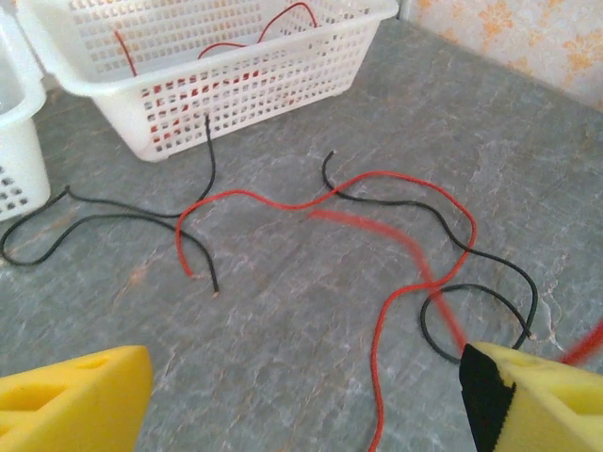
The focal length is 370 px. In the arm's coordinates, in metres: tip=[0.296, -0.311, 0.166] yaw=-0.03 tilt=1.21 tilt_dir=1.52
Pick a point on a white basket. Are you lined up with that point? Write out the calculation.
White basket: pixel (24, 179)
Going straight down, the gripper lands: below the picture
Offset right in the picture: about -0.218 m
Offset up in the picture: about 0.190 m
Picture right, in the arm's axes = (cos(yaw), sin(yaw)) = (cos(-0.03), sin(-0.03)) = (1.000, -0.030)
Picture up, in the arm's axes = (-sin(yaw), cos(yaw)) = (0.030, 1.000)
Move = offset right * picture right + offset up * picture up = -0.218 * (1.000, -0.030) + 0.190 * (0.030, 1.000) = (-0.212, 0.197) m
Target = tip + move = (0.296, -0.311) + (-0.212, 0.197) = (0.084, -0.114) m
Distance to move = sqrt((-0.212)^2 + 0.197^2) = 0.289 m
Lined up (within 0.02 m)? 0.289 >= 0.02, so no
